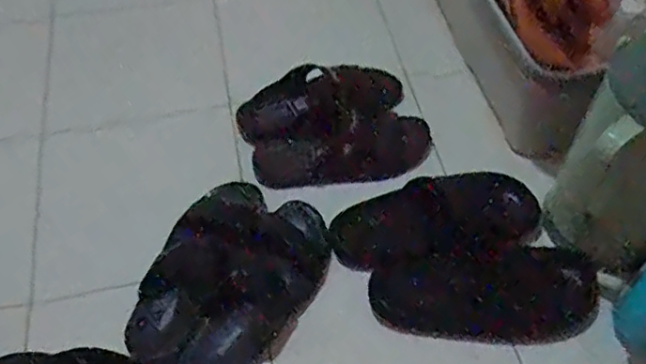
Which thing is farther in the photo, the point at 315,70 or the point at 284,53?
the point at 284,53

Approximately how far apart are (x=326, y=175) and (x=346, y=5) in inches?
17.92

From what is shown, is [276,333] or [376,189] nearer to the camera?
[276,333]

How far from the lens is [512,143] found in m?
1.05

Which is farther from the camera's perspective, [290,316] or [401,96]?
[401,96]

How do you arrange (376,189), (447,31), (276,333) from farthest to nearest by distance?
(447,31) > (376,189) > (276,333)

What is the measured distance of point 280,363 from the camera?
2.678ft

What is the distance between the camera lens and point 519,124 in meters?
1.05

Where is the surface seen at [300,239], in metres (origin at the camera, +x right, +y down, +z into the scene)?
(-0.031, 0.081, 0.905)

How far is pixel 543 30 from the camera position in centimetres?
98.4

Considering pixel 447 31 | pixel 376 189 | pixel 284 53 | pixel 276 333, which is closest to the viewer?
pixel 276 333

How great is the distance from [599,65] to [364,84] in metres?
0.36

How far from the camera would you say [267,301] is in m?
0.87

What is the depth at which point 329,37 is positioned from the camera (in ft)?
4.22

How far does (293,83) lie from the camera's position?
3.423 feet

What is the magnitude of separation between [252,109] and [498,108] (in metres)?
0.41

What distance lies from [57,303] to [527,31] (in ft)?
2.62

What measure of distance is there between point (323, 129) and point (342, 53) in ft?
0.94

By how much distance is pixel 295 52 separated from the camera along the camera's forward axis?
4.191 ft

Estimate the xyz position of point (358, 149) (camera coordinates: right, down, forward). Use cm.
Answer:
(5.6, -5.2, 102.6)

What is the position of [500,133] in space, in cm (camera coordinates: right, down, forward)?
(29.7, -8.1, 107.0)

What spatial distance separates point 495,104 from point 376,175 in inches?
10.01

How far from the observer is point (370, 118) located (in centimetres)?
104.5
